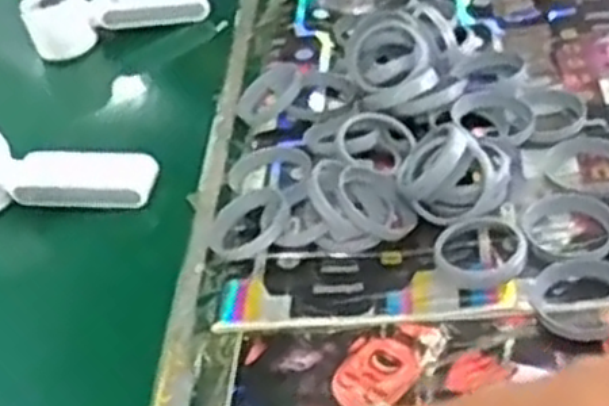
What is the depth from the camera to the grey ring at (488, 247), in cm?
61.7
